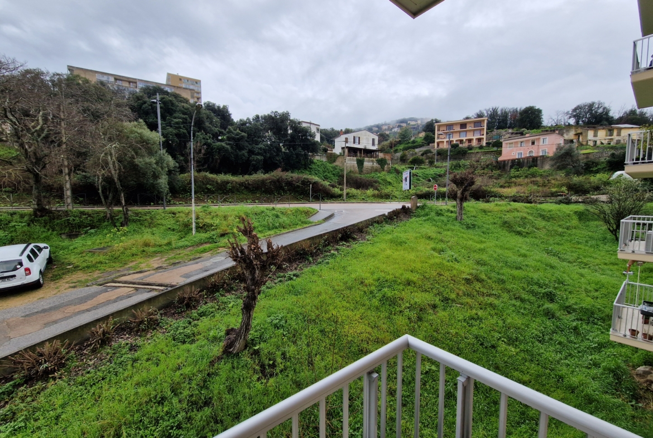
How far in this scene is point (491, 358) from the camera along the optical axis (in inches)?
180

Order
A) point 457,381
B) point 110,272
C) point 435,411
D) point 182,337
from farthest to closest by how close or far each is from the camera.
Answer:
point 110,272 > point 182,337 > point 435,411 > point 457,381

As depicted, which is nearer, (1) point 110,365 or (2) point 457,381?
(2) point 457,381

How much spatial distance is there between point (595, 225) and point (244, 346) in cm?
2069

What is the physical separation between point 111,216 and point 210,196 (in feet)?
35.4

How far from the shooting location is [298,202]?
26594mm

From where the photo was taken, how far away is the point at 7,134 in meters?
11.3

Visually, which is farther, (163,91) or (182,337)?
(163,91)

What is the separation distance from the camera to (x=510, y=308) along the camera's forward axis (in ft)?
20.7

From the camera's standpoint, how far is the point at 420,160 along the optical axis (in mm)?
44125

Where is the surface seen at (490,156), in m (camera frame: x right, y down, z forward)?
(24.39, -9.31, 40.50)

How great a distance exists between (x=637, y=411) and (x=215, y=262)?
9.37 metres

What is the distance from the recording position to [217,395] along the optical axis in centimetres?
337

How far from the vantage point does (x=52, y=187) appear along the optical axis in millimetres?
18391

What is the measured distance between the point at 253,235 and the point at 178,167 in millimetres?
23080

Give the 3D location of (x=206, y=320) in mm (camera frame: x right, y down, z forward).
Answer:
(-2280, 1934, 5180)

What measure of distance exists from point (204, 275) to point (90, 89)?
22.2m

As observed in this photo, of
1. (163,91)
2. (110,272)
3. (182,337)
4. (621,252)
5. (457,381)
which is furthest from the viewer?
(163,91)

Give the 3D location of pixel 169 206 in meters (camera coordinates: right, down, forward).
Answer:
(-11.80, -0.96, 20.42)

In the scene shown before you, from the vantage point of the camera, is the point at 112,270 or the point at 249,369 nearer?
the point at 249,369

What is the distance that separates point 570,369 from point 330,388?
5.61 metres

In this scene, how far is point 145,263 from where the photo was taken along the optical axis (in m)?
9.12

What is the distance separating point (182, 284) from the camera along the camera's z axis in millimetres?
6105
